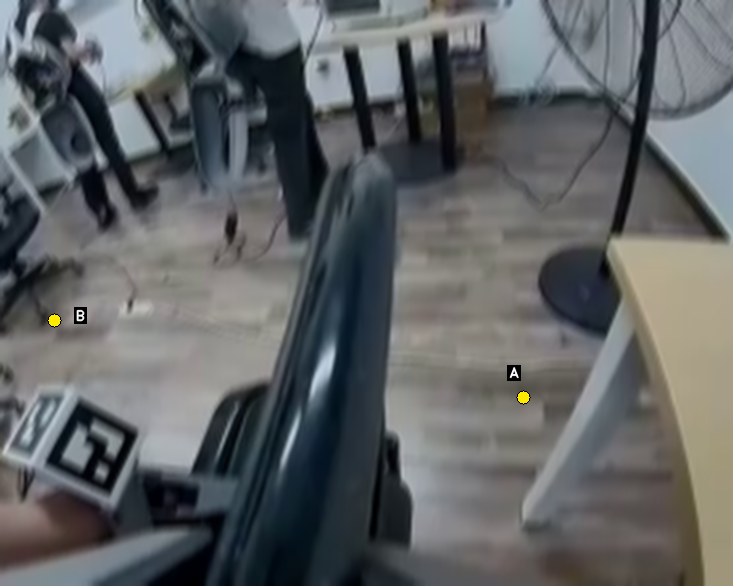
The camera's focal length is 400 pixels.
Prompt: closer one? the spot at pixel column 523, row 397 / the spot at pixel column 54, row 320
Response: the spot at pixel column 523, row 397

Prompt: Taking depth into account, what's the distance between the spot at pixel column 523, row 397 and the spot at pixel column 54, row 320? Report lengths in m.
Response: 2.27 m

